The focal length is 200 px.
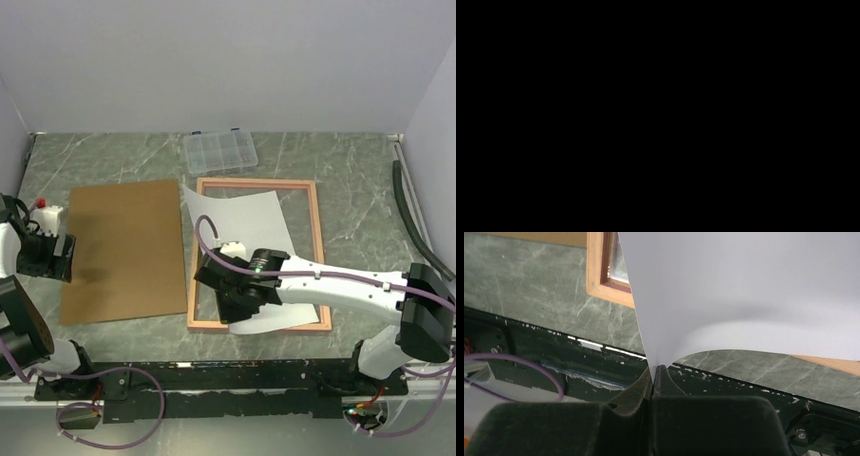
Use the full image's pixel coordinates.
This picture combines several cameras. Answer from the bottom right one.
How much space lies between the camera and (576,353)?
0.279m

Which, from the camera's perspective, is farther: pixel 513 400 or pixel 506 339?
pixel 513 400

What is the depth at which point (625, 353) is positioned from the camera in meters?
0.265

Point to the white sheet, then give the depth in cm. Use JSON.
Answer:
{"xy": [744, 288], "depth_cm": 17.7}

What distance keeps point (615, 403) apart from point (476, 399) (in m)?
0.456

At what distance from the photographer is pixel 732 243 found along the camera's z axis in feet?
0.532

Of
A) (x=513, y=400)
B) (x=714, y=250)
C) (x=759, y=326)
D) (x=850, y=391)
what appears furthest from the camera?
(x=513, y=400)

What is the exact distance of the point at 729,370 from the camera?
0.828 feet

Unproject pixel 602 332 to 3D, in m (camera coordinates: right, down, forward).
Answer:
(-0.080, -0.013, 0.255)

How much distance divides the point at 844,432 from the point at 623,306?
0.326 meters

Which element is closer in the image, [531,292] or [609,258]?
[609,258]

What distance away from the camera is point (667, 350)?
0.194 metres

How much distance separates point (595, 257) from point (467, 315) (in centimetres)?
22.8

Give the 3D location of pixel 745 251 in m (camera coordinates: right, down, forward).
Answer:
(0.065, -0.074, 0.163)

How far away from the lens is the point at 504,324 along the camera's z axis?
274mm

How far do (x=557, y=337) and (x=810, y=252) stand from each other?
29.0 cm

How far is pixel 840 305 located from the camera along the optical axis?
173 millimetres

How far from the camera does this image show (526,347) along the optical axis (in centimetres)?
29.0
